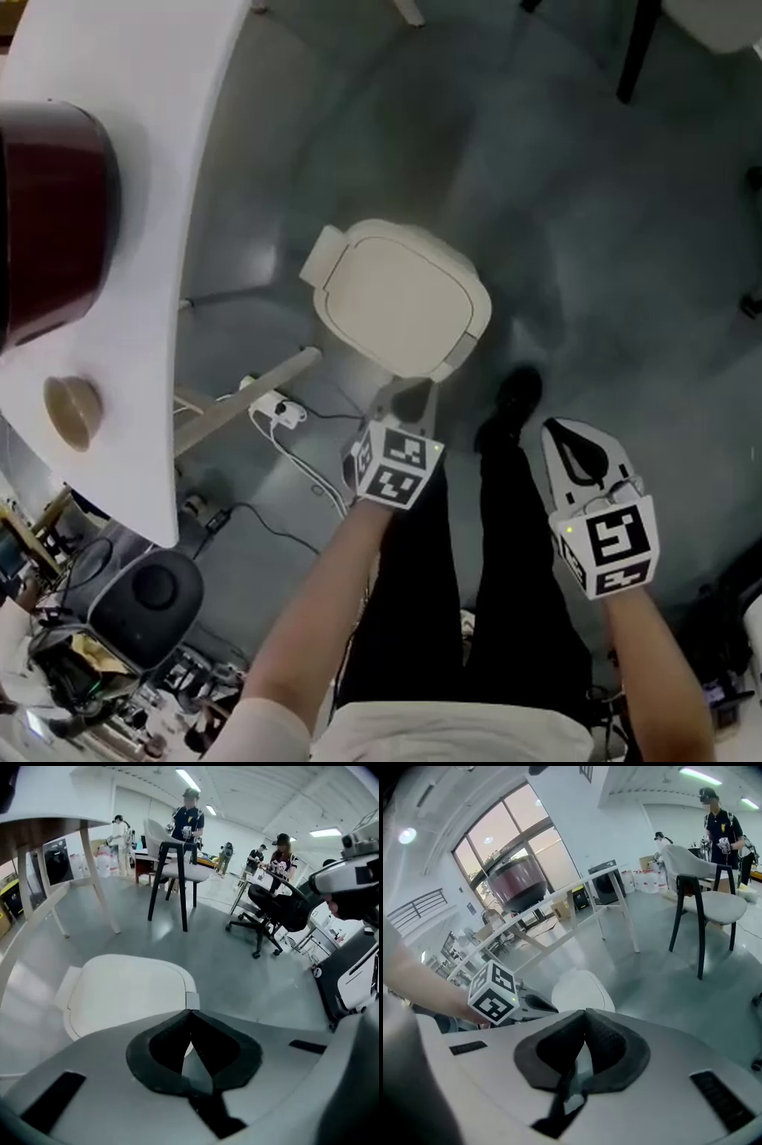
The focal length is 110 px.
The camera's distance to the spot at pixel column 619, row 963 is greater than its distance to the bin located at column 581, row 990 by 55.1 centimeters.
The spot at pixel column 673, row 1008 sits 49.8 centimeters from the camera.
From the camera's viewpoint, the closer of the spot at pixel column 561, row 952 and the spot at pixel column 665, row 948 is the spot at pixel column 665, row 948.
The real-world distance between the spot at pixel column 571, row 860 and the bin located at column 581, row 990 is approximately 429.2 centimeters.
